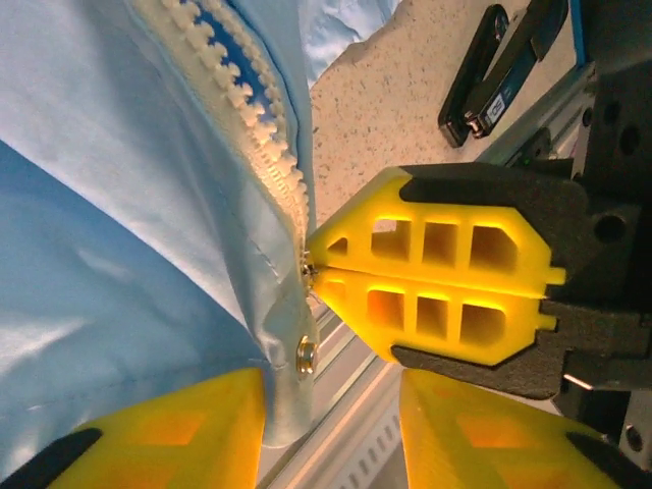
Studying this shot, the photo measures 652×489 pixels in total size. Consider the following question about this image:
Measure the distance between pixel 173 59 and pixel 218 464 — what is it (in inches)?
2.94

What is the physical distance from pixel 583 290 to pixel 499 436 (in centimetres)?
3.7

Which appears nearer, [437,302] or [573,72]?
[437,302]

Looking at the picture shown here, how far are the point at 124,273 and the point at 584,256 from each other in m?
0.17

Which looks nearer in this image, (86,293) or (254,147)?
(254,147)

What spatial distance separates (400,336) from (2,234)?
0.15 m

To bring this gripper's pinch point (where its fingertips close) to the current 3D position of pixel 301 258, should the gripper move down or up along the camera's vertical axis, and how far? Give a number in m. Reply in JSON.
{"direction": "up", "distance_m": 0.031}

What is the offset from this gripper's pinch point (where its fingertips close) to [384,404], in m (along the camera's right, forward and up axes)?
(0.044, 0.215, -0.091)

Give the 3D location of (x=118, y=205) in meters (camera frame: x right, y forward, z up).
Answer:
(-0.061, 0.115, 0.011)

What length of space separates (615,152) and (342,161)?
18.4cm

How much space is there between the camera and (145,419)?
0.225 feet

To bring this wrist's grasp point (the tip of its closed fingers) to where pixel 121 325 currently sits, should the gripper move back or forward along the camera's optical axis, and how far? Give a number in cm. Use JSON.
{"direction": "forward", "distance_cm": 8.5}

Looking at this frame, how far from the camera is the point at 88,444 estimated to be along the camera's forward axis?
2.39 inches

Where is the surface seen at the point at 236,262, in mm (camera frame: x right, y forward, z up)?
(-22, 98, -5)

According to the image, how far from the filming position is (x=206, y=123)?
8.5 cm

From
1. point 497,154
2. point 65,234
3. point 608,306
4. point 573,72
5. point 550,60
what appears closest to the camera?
point 608,306

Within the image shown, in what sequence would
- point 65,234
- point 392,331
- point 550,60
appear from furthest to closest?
point 550,60
point 65,234
point 392,331

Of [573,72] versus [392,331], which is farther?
[573,72]

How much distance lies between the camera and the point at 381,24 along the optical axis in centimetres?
26.2

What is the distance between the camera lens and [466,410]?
0.232ft

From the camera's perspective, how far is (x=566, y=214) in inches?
3.16

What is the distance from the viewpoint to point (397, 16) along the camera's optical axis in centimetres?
29.0

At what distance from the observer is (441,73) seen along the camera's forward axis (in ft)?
1.08

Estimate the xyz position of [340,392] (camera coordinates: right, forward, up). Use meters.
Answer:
(0.010, 0.275, -0.103)

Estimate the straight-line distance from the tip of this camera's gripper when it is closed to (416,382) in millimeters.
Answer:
22

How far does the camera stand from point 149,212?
116 millimetres

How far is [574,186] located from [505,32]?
37.4cm
